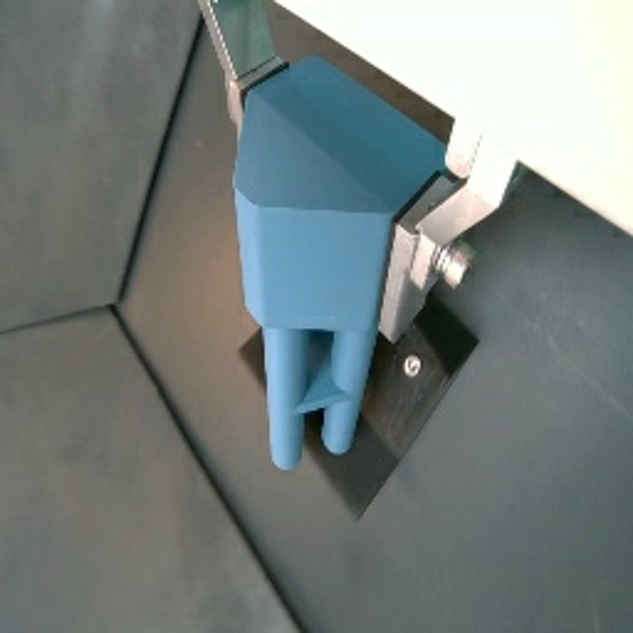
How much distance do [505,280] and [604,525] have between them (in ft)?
0.355

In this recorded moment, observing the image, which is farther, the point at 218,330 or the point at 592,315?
the point at 218,330

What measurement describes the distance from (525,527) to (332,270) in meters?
0.184

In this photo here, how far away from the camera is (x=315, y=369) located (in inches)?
7.65

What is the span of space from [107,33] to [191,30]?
6.8cm

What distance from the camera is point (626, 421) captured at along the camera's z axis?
0.630 feet

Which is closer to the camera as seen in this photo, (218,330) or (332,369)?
(332,369)

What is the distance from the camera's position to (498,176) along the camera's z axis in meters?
0.084

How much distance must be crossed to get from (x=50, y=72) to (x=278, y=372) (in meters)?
0.308

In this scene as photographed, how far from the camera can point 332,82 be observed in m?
0.142

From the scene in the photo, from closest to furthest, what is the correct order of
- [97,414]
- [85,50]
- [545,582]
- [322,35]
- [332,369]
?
1. [332,369]
2. [545,582]
3. [322,35]
4. [85,50]
5. [97,414]

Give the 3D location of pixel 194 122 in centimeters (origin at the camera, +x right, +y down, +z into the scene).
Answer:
(-10.1, -12.7, 33.5)

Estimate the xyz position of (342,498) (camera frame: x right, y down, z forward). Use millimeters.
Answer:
(21, 86, 243)

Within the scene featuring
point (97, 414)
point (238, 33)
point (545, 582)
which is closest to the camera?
point (238, 33)

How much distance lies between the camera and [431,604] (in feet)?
0.842

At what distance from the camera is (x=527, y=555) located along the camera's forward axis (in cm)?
22.2

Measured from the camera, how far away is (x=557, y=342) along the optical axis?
205 millimetres

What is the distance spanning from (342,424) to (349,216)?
11.7 centimetres

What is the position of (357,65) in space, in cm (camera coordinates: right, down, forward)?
(3.1, -12.4, 25.2)

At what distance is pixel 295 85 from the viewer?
0.455 feet

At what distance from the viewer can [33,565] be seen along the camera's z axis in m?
0.332

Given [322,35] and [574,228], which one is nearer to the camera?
[574,228]

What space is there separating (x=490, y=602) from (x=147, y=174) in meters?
0.373
